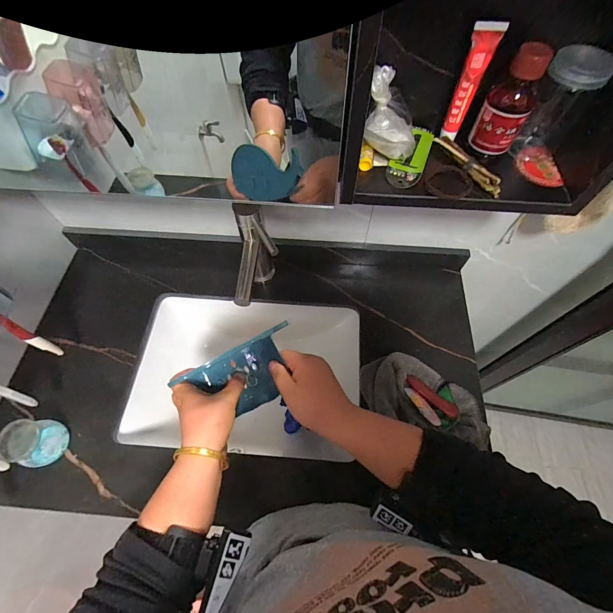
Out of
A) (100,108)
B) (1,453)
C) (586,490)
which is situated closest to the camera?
(1,453)

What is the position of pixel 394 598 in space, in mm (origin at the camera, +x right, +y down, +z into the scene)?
(50, 165, 182)

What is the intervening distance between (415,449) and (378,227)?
14.77 inches

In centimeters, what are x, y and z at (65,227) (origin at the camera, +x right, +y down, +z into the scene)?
(-46.5, -15.2, 62.4)

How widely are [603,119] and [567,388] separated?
1342 millimetres

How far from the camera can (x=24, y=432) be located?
1.476ft

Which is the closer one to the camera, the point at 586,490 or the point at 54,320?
the point at 54,320

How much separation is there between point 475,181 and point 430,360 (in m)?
0.311

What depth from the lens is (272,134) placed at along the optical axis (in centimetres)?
57.3

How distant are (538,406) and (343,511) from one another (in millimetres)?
1414

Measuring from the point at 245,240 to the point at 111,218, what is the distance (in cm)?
29.3

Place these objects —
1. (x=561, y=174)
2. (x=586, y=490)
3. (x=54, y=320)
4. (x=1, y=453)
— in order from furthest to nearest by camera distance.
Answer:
(x=586, y=490), (x=54, y=320), (x=1, y=453), (x=561, y=174)

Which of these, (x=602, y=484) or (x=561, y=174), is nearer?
(x=561, y=174)

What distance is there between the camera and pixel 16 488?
45.9 cm

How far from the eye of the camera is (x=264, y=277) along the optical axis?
2.089 feet

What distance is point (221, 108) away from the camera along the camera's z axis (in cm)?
113.3

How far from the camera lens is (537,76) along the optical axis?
0.295 meters

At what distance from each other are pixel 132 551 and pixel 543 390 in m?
1.571

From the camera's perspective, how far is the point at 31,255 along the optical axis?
57.1cm

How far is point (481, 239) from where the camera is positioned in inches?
22.85

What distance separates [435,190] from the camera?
1.144ft

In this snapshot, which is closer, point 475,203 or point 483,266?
point 475,203

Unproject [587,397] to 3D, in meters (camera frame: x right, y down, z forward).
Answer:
(1.091, 0.351, 1.255)
